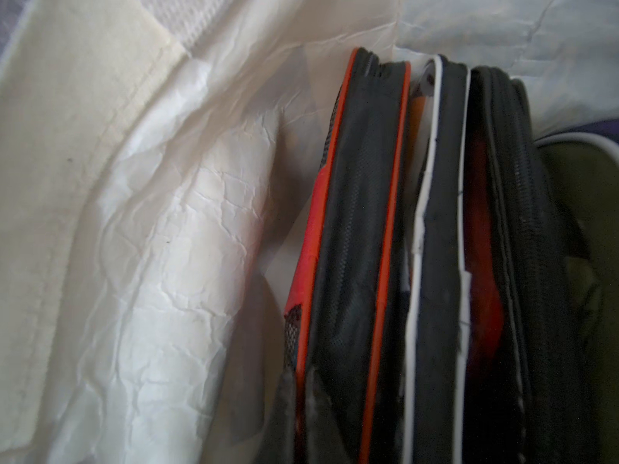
**Question:** At what distance from the camera does the point at (205, 189) appear? Answer in a sentence.
**Answer:** In camera coordinates, the point at (205, 189) has a depth of 106 mm.

**Question:** what depth is the point at (353, 304) at
Answer in a sentence.
**Answer:** Looking through the camera, the point at (353, 304) is about 91 mm away.

**Question:** distance camera the point at (54, 142)
Answer in a sentence.
**Answer:** The point at (54, 142) lies at roughly 63 mm from the camera.

**Question:** need distance the point at (83, 198) to the point at (417, 399)
Answer in a sentence.
**Answer:** The Euclidean distance from the point at (83, 198) to the point at (417, 399) measures 113 mm.

**Question:** What's the 3D distance the point at (171, 48) to the point at (205, 189)? Reply in plain English.
**Answer:** Straight-line distance, the point at (171, 48) to the point at (205, 189): 46 mm.

**Question:** distance from camera to the point at (417, 399)? Answer in a sentence.
**Answer:** The estimated depth of the point at (417, 399) from the camera is 81 mm.

